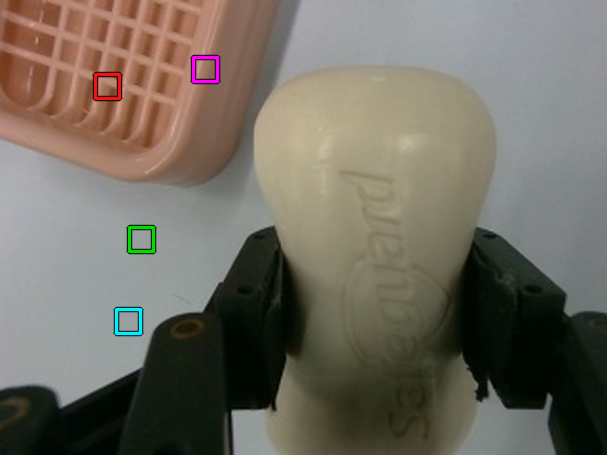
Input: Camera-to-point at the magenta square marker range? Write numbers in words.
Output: One hundred sixteen millimetres.
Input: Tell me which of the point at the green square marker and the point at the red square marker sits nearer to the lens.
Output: The point at the red square marker.
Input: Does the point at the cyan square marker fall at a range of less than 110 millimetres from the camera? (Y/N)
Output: N.
